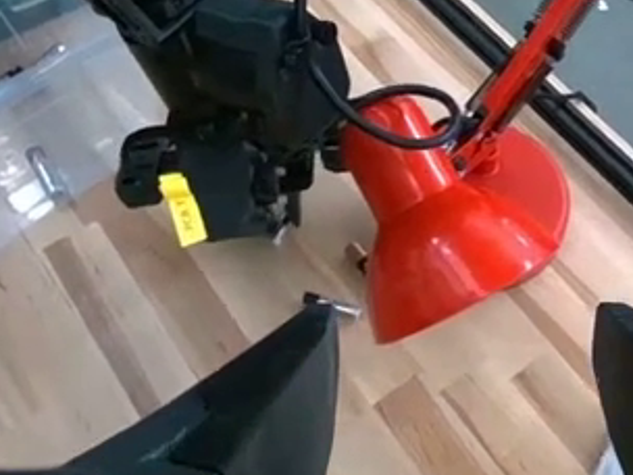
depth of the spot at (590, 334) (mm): 491
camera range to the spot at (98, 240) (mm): 552
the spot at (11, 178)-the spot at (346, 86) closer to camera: spot at (346, 86)
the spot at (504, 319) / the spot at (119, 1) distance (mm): 337
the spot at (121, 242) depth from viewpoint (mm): 550
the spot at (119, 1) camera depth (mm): 354
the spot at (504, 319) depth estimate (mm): 501
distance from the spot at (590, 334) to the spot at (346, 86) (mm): 268
